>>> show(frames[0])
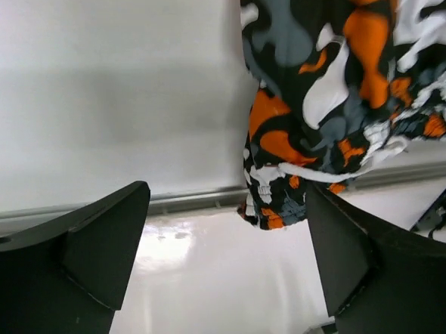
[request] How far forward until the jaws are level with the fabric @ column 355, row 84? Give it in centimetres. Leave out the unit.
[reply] 5.7
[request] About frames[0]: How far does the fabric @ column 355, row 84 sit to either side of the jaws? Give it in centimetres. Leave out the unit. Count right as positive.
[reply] +7.3
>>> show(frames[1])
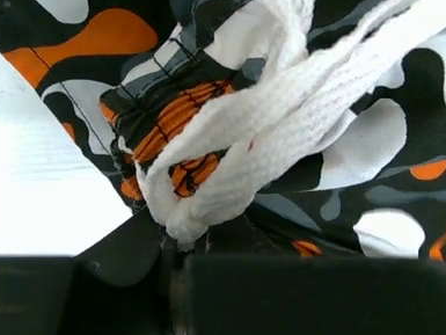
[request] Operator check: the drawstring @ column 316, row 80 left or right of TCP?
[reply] right
